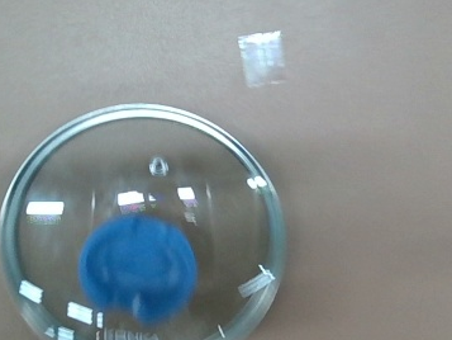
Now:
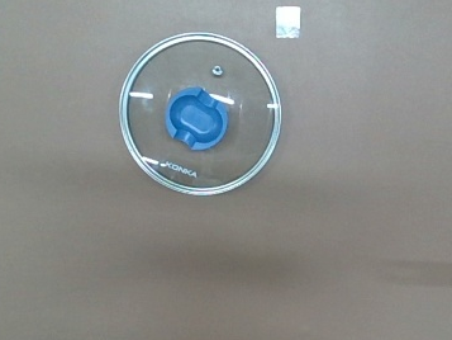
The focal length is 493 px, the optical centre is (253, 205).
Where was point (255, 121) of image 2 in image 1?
[239, 229]
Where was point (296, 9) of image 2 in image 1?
[273, 35]
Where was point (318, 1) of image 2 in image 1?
[306, 15]
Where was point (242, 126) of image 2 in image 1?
[220, 241]
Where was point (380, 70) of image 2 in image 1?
[424, 107]
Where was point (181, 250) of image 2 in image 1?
out of view
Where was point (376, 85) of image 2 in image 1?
[422, 132]
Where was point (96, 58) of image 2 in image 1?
out of view
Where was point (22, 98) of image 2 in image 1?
out of view
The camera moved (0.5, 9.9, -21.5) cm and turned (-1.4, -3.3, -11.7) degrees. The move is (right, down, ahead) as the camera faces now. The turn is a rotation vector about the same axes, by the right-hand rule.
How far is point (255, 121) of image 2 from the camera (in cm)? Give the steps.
Match in image 1: (239, 229)
Lens distortion: small
Corrected for the turn = (239, 229) rotated by (1.4, 3.3, 11.7) degrees = (264, 217)
Disparity in y = 217 - 121 = 96 px
Pixels from centre = 217 - 205 = 12 px
Depth = (focal length * move down - pixels from centre * move ahead) / disparity = (493 * 9.9 - 12 * (-21.5)) / 96 = (4880.7 - (-258)) / 96 = 5138.7 / 96 = 53.5 cm
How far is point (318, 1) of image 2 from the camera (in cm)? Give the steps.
Match in image 1: (306, 15)
Lens distortion: small
Corrected for the turn = (306, 15) rotated by (1.4, 3.3, 11.7) degrees = (375, 17)
Disparity in x = 375 - 318 = 57 px
Pixels from centre = 375 - 253 = 122 px
Depth = (focal length * move right - pixels from centre * move ahead) / disparity = (493 * 0.5 - 122 * (-21.5)) / 57 = (246.5 - (-2623)) / 57 = 2869.5 / 57 = 50.3 cm
